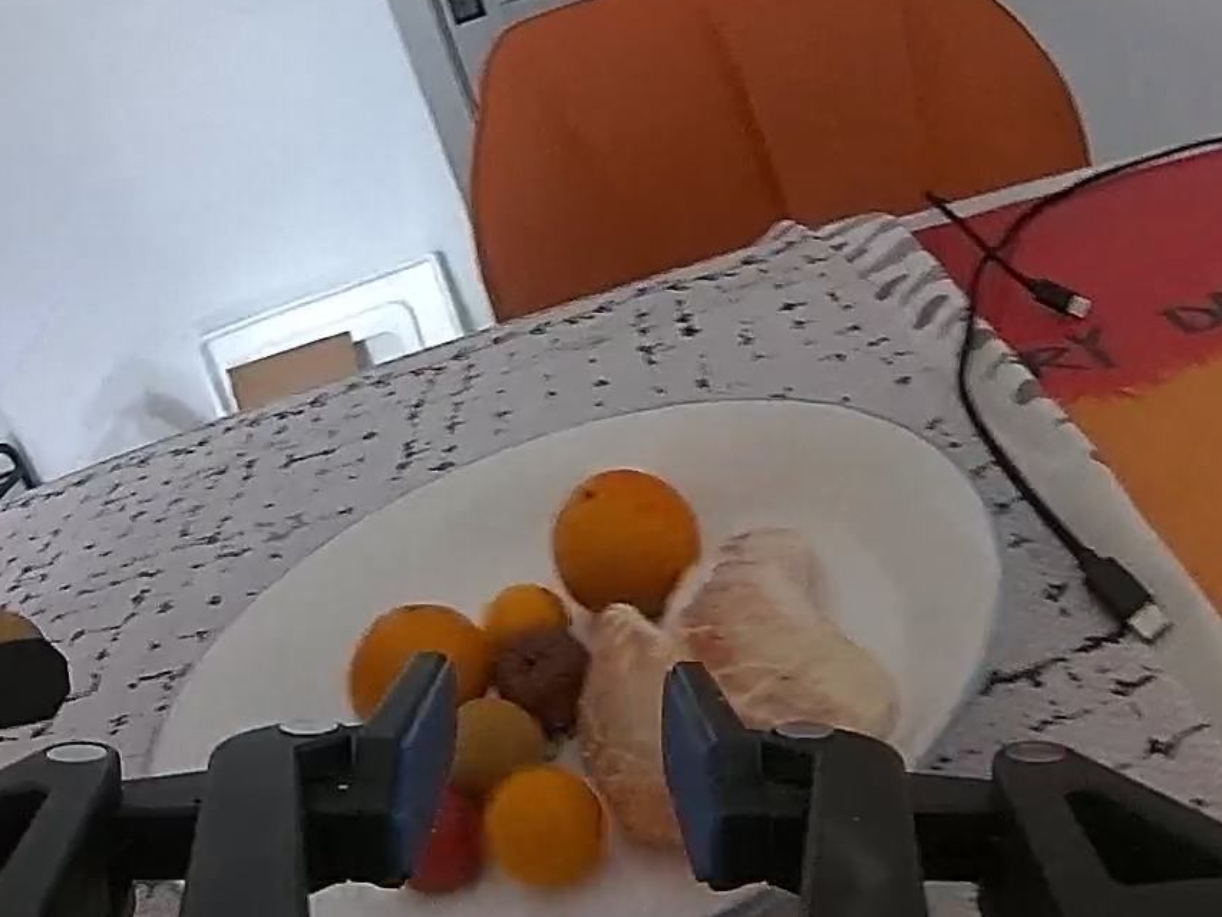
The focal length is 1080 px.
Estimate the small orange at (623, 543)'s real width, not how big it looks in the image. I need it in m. 0.036m wide.
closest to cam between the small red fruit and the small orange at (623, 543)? The small red fruit is closer.
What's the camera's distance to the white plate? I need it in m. About 0.244m from the camera.
